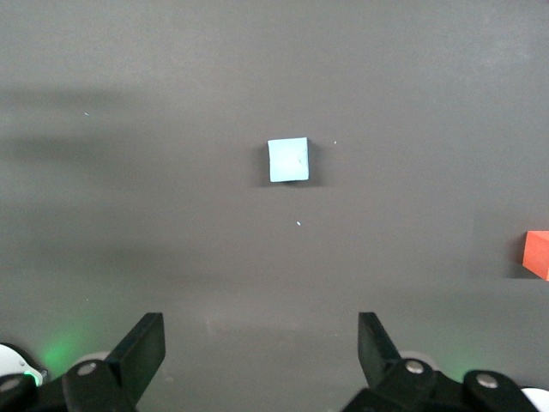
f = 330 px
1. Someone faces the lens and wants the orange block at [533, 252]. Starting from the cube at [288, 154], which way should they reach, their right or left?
left
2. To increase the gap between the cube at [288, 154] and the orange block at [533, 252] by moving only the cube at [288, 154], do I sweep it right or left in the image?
left
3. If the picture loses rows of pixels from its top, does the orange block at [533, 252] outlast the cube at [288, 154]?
yes
